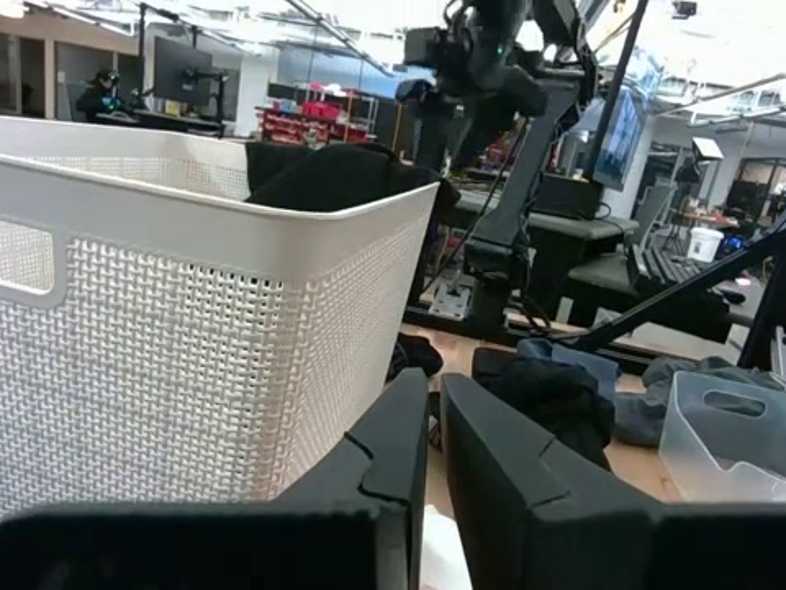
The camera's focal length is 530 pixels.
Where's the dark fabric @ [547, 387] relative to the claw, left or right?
Hmm, right.
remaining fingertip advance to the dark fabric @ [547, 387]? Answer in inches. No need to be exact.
12 inches along the approach axis.
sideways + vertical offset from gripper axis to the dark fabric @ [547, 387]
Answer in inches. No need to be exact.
The gripper should go 5 inches to the right and 6 inches down.
